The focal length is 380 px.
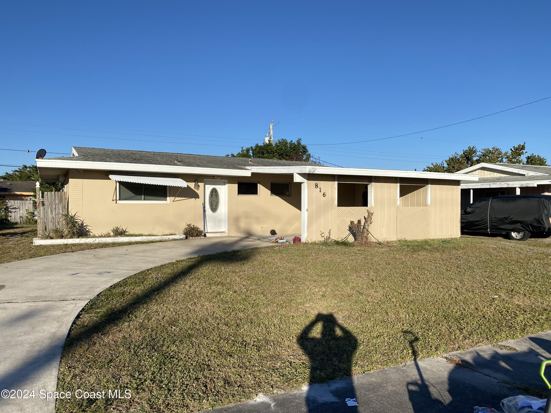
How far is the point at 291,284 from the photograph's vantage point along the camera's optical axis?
281 inches

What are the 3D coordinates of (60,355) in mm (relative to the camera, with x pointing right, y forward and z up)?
(-2299, 4047, -1593)

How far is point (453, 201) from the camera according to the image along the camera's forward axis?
14758mm

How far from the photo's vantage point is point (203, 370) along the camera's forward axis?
394 centimetres

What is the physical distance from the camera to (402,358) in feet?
14.4

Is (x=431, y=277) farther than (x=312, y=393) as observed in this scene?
Yes

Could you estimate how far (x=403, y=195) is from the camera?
15.8 meters

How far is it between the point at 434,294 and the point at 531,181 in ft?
46.0

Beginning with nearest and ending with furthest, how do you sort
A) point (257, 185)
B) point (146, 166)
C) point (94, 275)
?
point (94, 275) → point (146, 166) → point (257, 185)

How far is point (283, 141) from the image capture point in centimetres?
3812

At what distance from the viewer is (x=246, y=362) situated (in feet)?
13.7

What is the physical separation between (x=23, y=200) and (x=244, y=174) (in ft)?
69.9

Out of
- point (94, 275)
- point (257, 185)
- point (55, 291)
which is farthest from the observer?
point (257, 185)

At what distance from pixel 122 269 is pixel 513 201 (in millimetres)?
14358

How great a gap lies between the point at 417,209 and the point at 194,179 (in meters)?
8.26

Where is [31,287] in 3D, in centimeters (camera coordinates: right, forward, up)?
(-413, 643, -137)

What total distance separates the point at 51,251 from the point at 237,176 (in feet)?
21.9

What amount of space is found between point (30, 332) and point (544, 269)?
10.0 metres

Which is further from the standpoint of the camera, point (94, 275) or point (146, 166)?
point (146, 166)

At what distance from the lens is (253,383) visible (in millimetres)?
3758

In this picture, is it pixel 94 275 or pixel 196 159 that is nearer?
pixel 94 275

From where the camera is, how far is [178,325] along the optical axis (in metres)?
5.06

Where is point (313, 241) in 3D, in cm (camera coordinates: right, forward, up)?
(122, 1232, -113)
